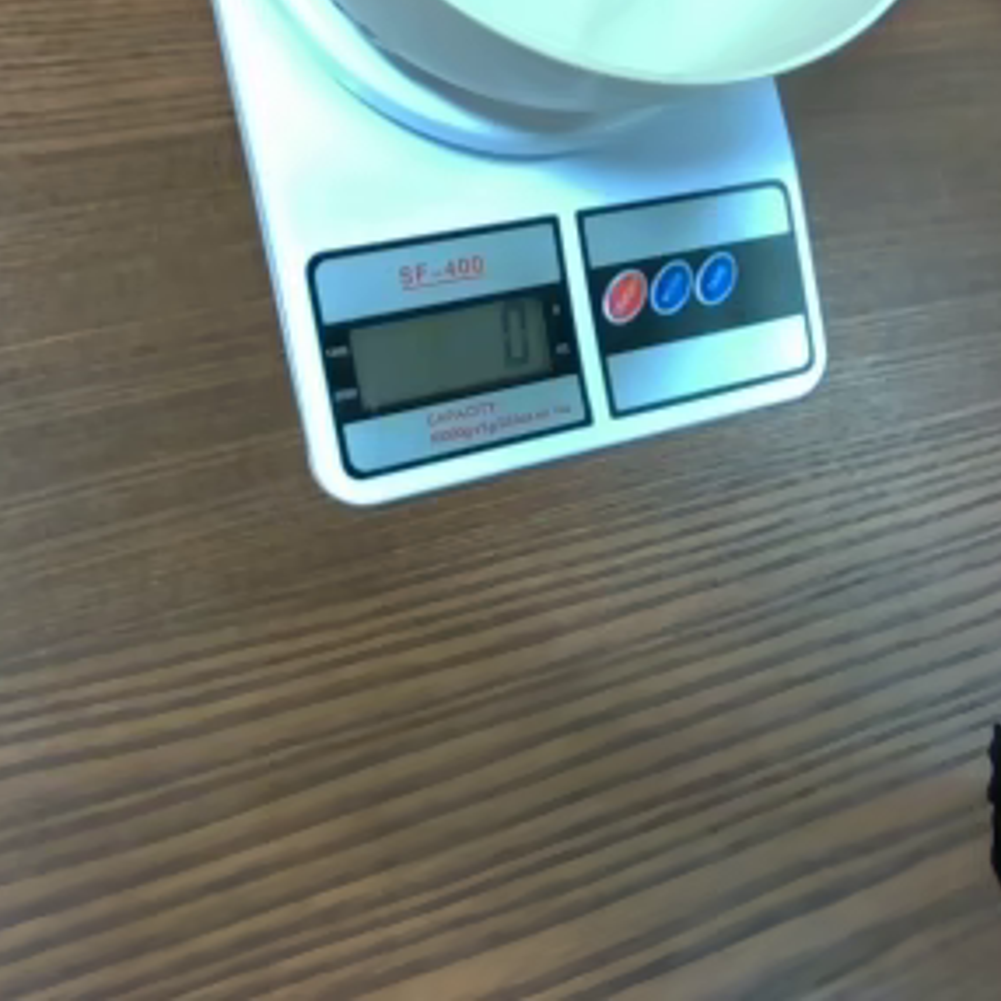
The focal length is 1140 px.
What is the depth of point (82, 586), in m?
0.27
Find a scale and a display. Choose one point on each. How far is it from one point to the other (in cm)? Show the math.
Scale: at (544, 267), depth ≈ 29.3 cm
Display: at (428, 355), depth ≈ 28.2 cm
Gap in the image plane ≈ 3.7 cm
Depth gap = 29.3 - 28.2 = 1.1 cm
Straight-line distance = sqrt(gap in the image plane^2 + depth gap^2) = sqrt(3.7^2 + 1.1^2) = 3.9 cm
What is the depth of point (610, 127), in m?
0.29
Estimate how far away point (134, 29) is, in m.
0.28
